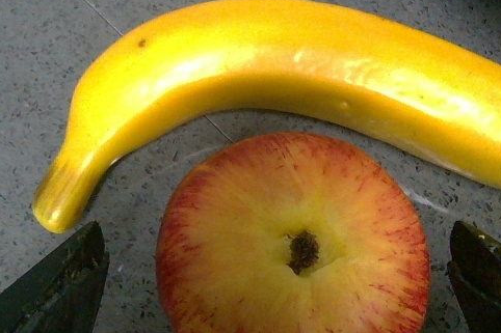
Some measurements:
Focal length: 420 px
Prompt: Using screen coordinates where y increases downward, is the dy needed to move a cursor from the red apple to the long curved yellow banana positive or negative?
Response: negative

Prompt: If you slide a card upward over the picture from the bottom, which of the red apple or the long curved yellow banana disappears sooner?
Response: the red apple

Prompt: If you stood in front of the camera facing into its lens, which hand would be on the side of the long curved yellow banana: right or left?
Response: left

Prompt: If this photo were cropped to just its right half, would most of the long curved yellow banana survive the crop?
Response: yes

